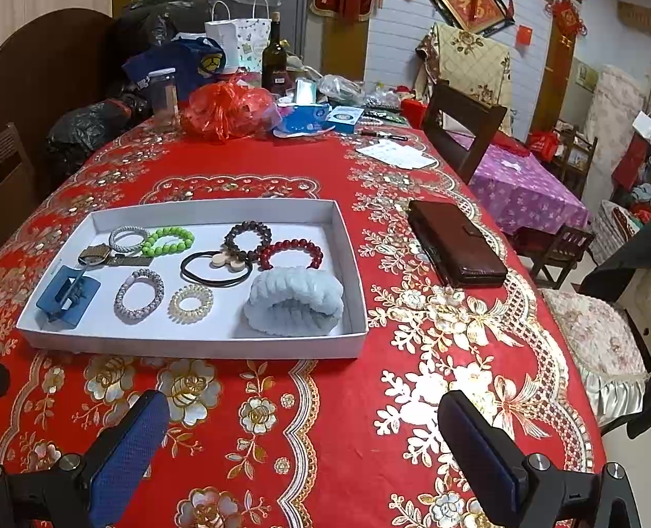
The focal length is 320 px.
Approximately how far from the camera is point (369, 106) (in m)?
0.975

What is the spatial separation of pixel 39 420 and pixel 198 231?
0.283 meters

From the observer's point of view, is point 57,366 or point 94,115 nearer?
point 57,366

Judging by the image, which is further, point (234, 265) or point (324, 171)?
point (324, 171)

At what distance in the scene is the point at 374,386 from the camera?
0.240 metres

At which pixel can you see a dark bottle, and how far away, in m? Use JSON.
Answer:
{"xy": [274, 58], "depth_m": 0.813}

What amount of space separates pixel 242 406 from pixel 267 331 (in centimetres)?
6.6

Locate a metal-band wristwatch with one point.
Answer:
(101,256)

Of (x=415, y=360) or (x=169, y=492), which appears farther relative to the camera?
(x=415, y=360)

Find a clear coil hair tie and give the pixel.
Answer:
(191,302)

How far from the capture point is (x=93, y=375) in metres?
0.211

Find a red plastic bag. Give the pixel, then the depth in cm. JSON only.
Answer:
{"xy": [225, 109], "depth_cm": 63.5}

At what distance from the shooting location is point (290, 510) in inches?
6.29

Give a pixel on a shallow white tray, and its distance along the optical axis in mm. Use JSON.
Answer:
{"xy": [203, 345], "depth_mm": 225}

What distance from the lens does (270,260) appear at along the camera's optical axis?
1.124 ft

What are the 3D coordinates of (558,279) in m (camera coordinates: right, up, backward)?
(1.289, -0.037, -1.421)

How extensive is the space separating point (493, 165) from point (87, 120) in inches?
81.73

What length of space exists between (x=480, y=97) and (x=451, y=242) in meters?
2.836

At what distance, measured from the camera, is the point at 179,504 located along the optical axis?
150mm

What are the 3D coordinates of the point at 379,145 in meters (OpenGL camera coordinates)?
(0.127, 0.273, -0.692)

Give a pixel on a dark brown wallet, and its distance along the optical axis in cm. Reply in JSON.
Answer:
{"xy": [457, 243], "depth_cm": 37.7}

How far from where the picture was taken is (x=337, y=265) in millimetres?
347

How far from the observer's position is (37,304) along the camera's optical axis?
224mm
